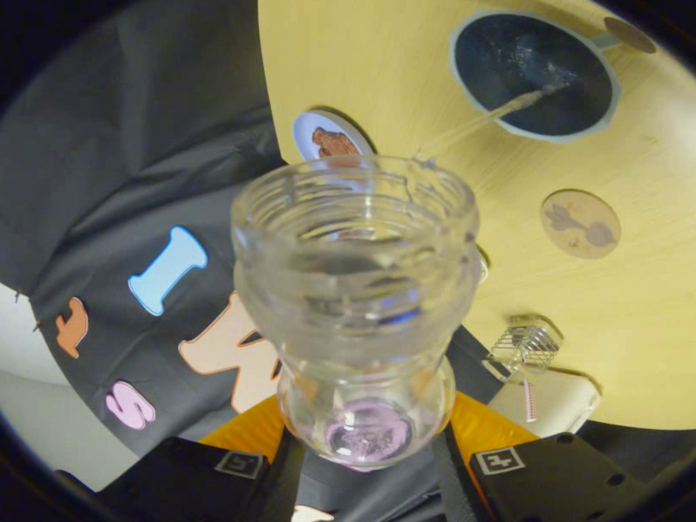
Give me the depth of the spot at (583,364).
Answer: 11.8 inches.
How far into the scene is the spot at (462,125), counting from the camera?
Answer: 9.0 inches.
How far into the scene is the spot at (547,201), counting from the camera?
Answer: 8.4 inches.
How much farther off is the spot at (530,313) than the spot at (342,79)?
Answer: 2.5 inches.
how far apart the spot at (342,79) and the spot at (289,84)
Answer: 5.0 inches.
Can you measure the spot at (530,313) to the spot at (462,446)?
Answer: 14.1 inches.
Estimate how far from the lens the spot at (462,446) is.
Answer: 3.0 inches.
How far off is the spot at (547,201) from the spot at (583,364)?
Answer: 13.0 inches.
